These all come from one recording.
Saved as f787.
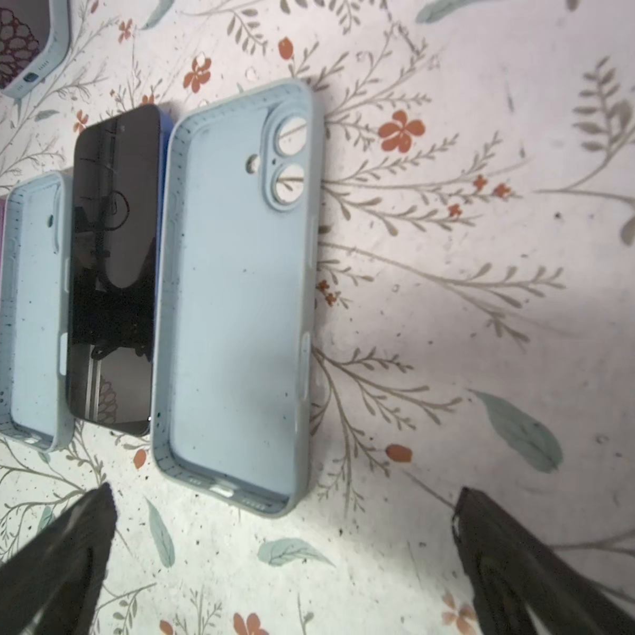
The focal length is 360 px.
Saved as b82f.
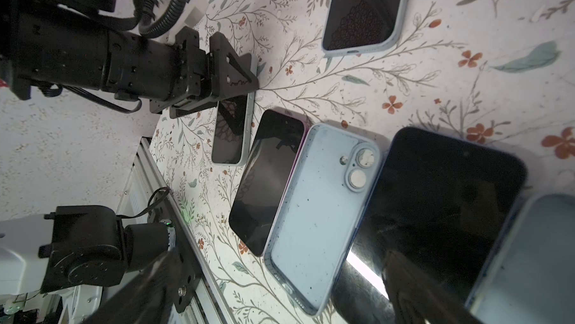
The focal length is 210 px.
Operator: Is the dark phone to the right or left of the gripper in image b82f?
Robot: Right
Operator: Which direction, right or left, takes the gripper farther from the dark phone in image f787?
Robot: Right
